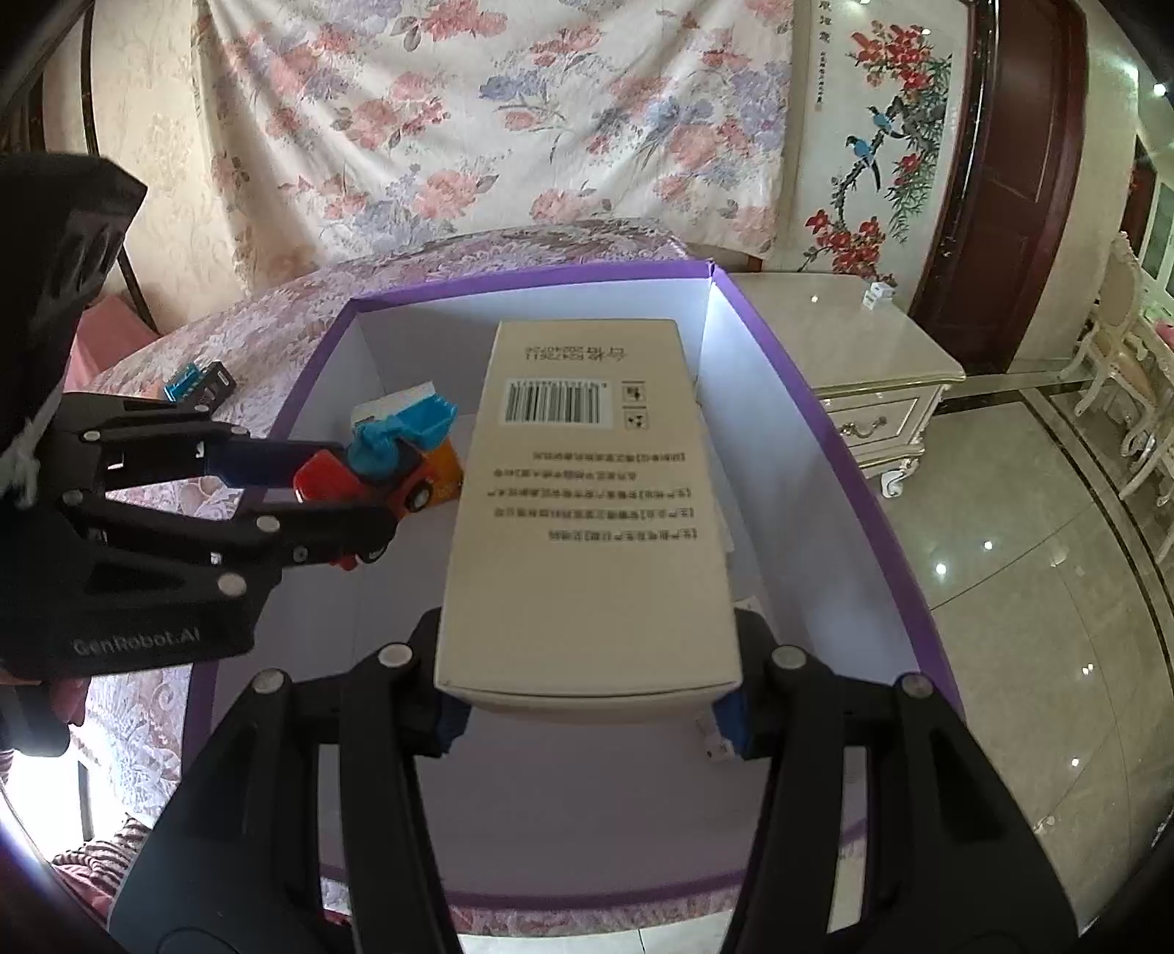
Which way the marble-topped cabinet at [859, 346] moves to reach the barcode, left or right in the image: left.
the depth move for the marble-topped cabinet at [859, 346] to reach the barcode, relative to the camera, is closer
